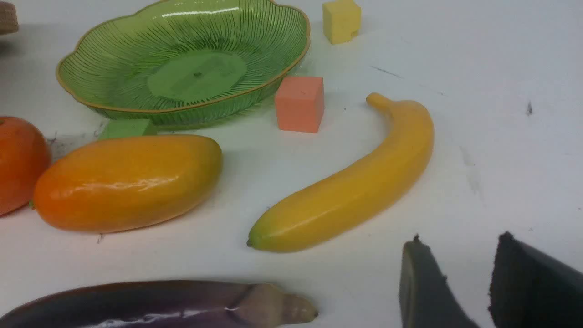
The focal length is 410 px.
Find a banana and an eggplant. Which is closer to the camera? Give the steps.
Banana: at (333, 205), depth ≈ 25.6 cm
Eggplant: at (156, 303), depth ≈ 21.1 cm
Comparison: 21.1 < 25.6
Answer: eggplant
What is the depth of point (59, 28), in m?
0.571
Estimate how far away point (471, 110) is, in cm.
36.2
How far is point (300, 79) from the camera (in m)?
0.355
